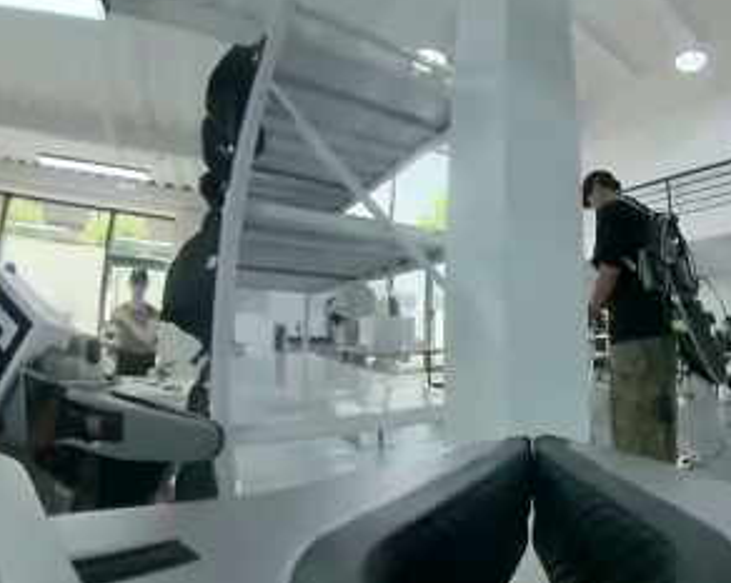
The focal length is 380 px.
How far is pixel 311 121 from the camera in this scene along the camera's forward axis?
1.194 meters

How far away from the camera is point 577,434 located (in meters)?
0.687

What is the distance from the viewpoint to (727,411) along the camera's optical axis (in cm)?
226.1

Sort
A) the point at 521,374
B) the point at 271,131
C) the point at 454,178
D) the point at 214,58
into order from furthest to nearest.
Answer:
the point at 214,58 > the point at 271,131 > the point at 454,178 > the point at 521,374

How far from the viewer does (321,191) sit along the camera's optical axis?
1.833 m

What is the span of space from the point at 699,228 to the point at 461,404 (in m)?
5.918

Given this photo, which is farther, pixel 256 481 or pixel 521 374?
pixel 256 481

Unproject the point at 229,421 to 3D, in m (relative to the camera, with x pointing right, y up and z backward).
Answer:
(-0.246, -0.223, -0.703)

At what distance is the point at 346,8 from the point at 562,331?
6.422 ft

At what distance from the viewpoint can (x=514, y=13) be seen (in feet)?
2.250

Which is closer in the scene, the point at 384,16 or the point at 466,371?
the point at 466,371

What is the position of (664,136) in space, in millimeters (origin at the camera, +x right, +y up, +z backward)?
(4754, 2616, -4556)

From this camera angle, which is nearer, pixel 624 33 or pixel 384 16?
pixel 384 16

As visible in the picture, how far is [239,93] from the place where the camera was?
0.749 m

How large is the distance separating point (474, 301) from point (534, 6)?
2.437ft

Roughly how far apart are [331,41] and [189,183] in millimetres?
4651

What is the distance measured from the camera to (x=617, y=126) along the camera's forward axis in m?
5.394

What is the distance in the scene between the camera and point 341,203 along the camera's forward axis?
6.550 feet

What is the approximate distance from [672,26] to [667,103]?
137.4 centimetres

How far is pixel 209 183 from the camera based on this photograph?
53.60 inches

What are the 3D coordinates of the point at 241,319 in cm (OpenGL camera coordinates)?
(-134.3, -30.1, -442.2)

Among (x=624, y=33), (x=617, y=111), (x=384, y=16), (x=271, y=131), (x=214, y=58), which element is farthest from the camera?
(x=617, y=111)

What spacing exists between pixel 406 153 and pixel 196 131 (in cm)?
286.0
